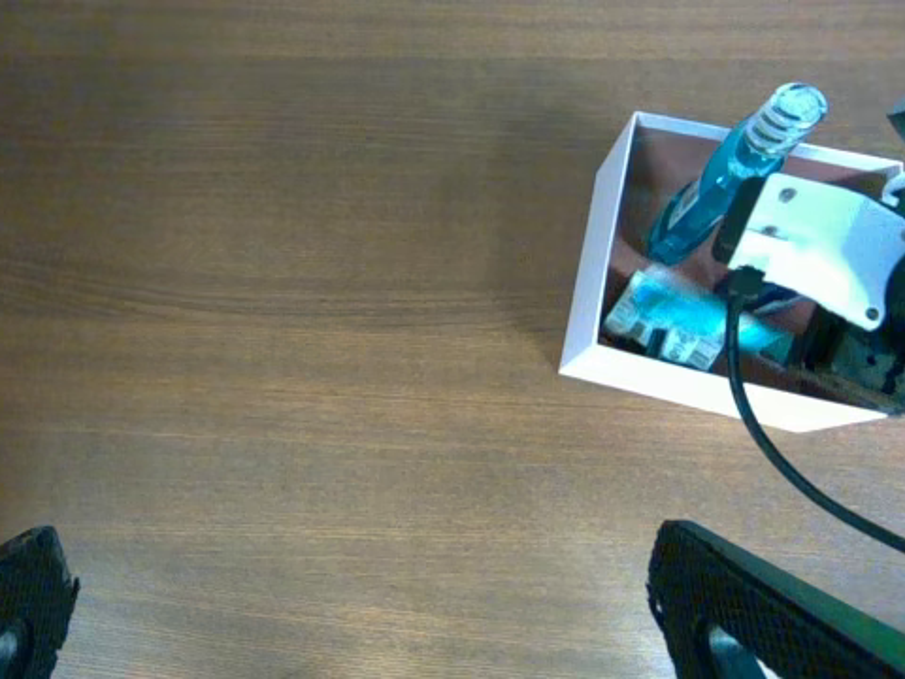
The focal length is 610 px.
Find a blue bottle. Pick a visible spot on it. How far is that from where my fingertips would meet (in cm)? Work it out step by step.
Where the fingertips would meet: at (363, 557), depth ~ 9.5 cm
Blue bottle: at (753, 151), depth ~ 39.0 cm
Forward = object depth - fingertip depth = 39.0 - 9.5 = 29.5 cm
Right of the fingertips ~ 24.8 cm
Down from the fingertips ~ -15.5 cm
Distance = sqrt(forward**2 + right**2 + down**2) = sqrt(29.5**2 + 24.8**2 + (-15.5)**2) = 41.5 cm
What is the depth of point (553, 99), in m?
0.574
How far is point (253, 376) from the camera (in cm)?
51.8
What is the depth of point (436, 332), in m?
0.519
